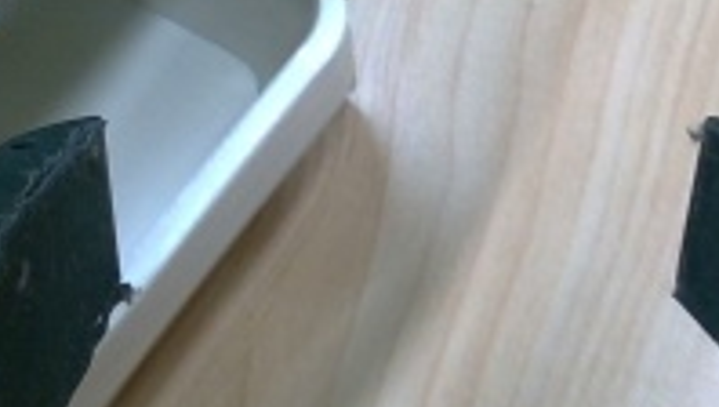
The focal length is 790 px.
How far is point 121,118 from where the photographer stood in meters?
0.22

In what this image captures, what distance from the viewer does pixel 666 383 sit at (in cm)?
17.5

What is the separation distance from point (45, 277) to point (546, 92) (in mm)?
153

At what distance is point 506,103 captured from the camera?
208 millimetres

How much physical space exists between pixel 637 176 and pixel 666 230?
1.5 cm

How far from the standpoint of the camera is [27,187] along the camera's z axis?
83 mm

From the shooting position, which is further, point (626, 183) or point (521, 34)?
point (521, 34)

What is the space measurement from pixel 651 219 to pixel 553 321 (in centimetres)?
3.5

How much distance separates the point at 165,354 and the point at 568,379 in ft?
0.32

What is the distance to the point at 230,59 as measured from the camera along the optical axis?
222mm

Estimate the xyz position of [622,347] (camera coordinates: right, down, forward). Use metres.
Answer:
(0.059, 0.032, 0.179)

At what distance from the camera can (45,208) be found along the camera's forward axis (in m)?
0.08

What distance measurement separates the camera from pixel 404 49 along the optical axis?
219 millimetres

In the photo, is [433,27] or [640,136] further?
[433,27]

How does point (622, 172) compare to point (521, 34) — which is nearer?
point (622, 172)

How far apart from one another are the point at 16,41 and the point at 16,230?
7.20 inches

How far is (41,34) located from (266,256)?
105mm

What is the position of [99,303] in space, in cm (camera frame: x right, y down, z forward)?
(-3.3, 1.3, 10.0)

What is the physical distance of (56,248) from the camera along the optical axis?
0.286 feet

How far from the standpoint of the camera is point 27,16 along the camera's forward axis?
24.1 centimetres

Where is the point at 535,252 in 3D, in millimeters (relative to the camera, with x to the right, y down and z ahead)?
(42, 12, 191)
